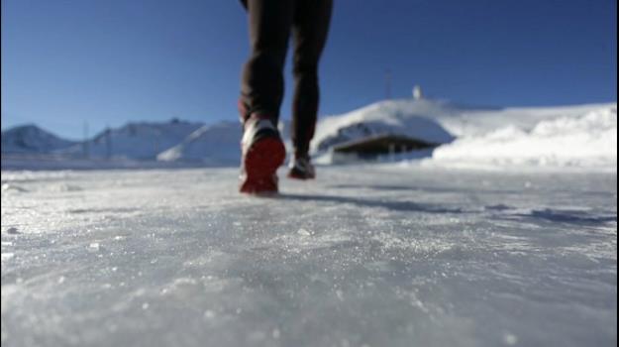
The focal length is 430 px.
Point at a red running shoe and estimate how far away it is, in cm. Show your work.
Location: (260, 156)
Endpoints: (258, 193), (261, 116)
Size in pixels = √((261 - 258)² + (193 - 116)²) = 77 px
Physical size ≈ 24.0 cm
Distance from the camera = focal length × physical size / size in pixels = 430 × 24.0 / 77 = 134.0 cm
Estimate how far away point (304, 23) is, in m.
1.60
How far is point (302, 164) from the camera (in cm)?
163.6
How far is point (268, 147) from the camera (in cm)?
133.3
